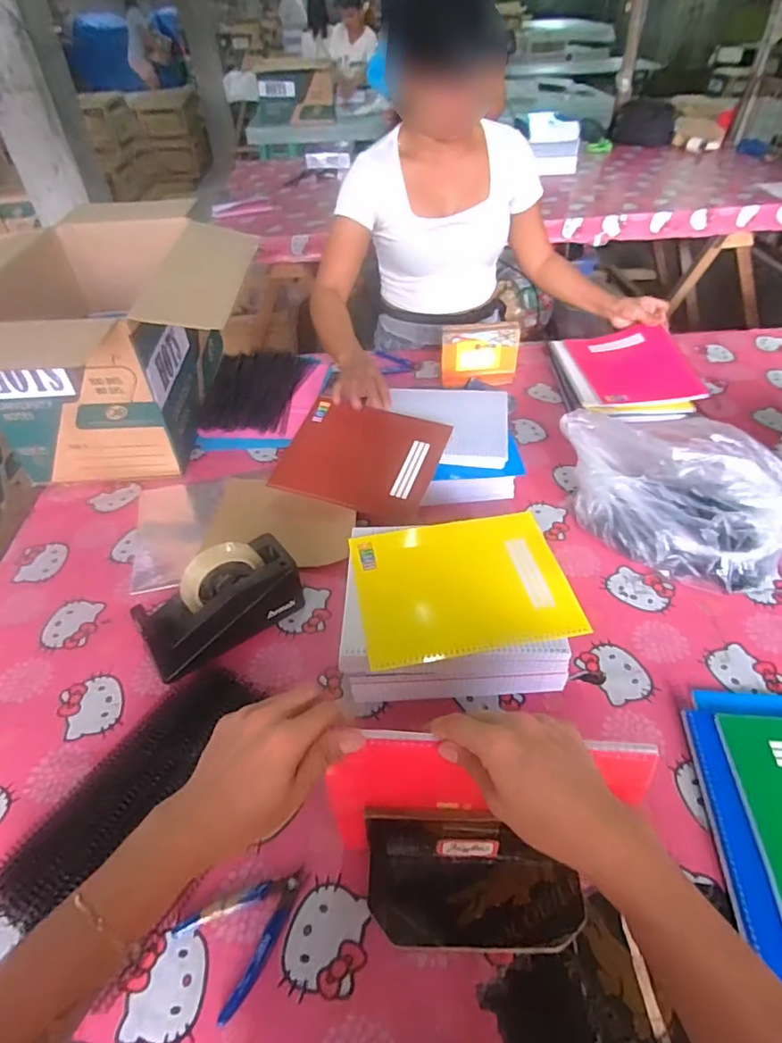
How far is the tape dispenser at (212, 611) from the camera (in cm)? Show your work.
Edges: (144, 644), (291, 557)
True size across the view: about 21.9 cm
Apparent size = sqrt((291 - 144)^2 + (644 - 557)^2) = 171 px
Focal length: about 560 px
Depth = focal length * true size / apparent size = 560 * 21.9 / 171 = 71.7 cm
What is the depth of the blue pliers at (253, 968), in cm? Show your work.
Edges: (172, 936), (301, 869)
True size across the view: about 13.1 cm
Apparent size = sqrt((301 - 172)^2 + (936 - 869)^2) = 145 px
Depth = focal length * true size / apparent size = 560 * 13.1 / 145 = 50.6 cm
